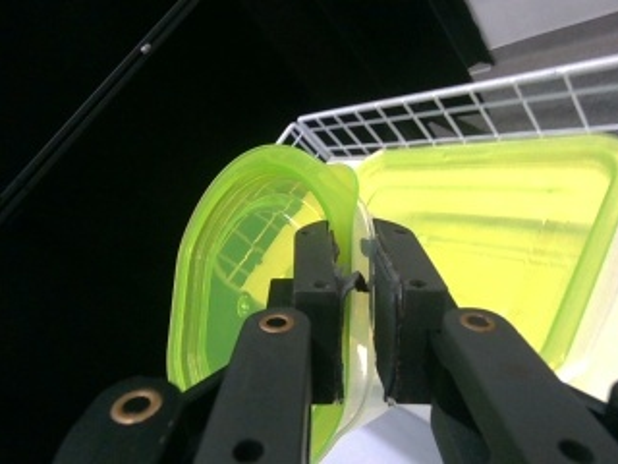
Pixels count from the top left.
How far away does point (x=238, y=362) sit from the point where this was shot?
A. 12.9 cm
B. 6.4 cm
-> B. 6.4 cm
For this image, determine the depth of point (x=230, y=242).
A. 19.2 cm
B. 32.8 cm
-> A. 19.2 cm
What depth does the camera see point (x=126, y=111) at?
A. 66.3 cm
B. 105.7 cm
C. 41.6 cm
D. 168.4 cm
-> B. 105.7 cm
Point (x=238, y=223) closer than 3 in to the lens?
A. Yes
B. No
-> B. No
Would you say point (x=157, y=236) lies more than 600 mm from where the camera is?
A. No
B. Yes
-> B. Yes
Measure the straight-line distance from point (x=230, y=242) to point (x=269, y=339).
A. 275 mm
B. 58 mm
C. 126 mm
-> C. 126 mm
